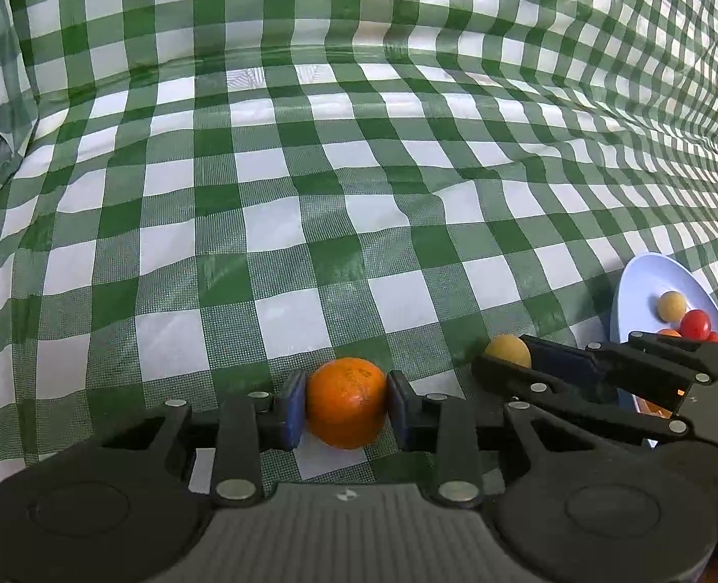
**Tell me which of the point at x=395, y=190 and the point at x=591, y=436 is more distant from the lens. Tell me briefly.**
That would be the point at x=395, y=190.

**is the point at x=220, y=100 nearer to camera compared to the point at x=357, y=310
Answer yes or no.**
No

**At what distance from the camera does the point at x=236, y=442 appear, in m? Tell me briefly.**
Somewhere near 0.076 m.

